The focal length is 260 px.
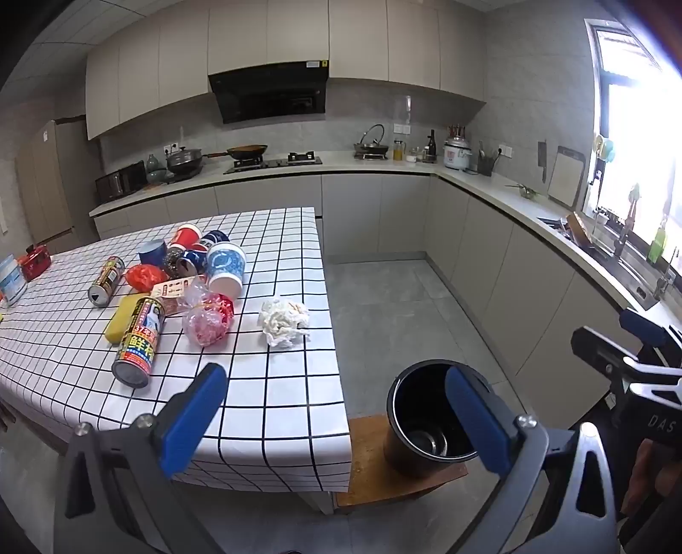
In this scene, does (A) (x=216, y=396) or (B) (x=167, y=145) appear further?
(B) (x=167, y=145)

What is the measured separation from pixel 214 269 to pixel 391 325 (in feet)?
4.315

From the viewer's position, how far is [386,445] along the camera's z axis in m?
0.510

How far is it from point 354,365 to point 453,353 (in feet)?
1.874

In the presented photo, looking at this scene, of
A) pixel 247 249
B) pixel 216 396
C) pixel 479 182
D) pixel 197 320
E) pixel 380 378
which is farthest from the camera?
pixel 479 182

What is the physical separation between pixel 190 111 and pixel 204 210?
3.311 feet

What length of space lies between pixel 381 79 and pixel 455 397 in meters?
2.072

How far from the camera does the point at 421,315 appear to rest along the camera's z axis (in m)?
1.607

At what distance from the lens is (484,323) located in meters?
1.360

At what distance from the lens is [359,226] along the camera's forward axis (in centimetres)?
193.3

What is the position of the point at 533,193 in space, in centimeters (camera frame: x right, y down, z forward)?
(123.9, -60.4, 118.6)

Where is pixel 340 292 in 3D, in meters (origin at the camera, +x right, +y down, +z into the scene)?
(0.050, 0.011, 1.814)

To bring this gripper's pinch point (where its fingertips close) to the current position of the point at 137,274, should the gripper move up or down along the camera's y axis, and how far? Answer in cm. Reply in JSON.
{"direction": "up", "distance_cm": 6.4}

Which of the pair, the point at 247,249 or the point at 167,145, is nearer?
the point at 247,249

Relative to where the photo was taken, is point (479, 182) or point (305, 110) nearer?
point (479, 182)

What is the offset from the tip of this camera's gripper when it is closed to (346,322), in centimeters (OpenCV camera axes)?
(7.7, 15.9, 144.5)

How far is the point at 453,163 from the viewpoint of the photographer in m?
1.730

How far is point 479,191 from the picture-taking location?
1.232 meters

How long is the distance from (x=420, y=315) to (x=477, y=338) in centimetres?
40.2

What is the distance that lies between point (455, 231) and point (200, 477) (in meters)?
1.777

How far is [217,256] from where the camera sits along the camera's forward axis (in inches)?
14.89

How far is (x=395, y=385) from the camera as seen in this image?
0.474 metres

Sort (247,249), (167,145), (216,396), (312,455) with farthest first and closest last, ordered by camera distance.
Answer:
(167,145) > (247,249) > (312,455) > (216,396)

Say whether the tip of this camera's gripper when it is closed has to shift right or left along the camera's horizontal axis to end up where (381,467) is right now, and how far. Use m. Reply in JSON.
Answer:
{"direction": "right", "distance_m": 0.120}

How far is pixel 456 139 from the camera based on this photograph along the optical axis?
64.69 inches

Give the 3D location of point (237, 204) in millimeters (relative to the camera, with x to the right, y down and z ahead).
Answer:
(-687, -614, 1700)

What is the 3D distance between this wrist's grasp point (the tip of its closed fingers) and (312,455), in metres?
0.141
